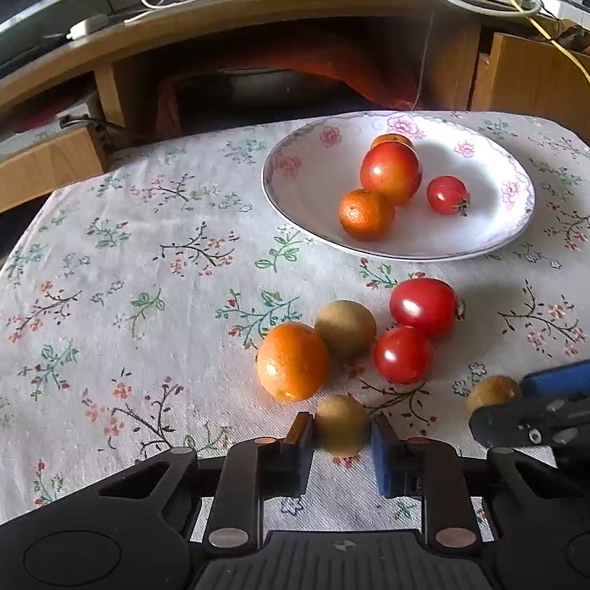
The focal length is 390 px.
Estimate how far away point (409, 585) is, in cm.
4.7
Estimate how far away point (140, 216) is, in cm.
25.9
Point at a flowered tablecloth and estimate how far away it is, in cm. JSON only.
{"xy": [114, 296], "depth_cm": 21.0}
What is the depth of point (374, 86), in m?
0.400
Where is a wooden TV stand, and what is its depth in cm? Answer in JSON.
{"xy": [36, 162], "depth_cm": 26.4}
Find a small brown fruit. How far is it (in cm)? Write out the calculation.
Location: (342, 424)
Endpoints: (342, 395), (342, 457)
Apparent size = 457 − 395 = 62 px
Actual size ≈ 2.5 cm
Distance from the camera = focal length × actual size / apparent size = 390 × 2.5 / 62 = 15.7 cm
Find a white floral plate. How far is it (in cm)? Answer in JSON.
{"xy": [305, 193], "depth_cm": 24.9}
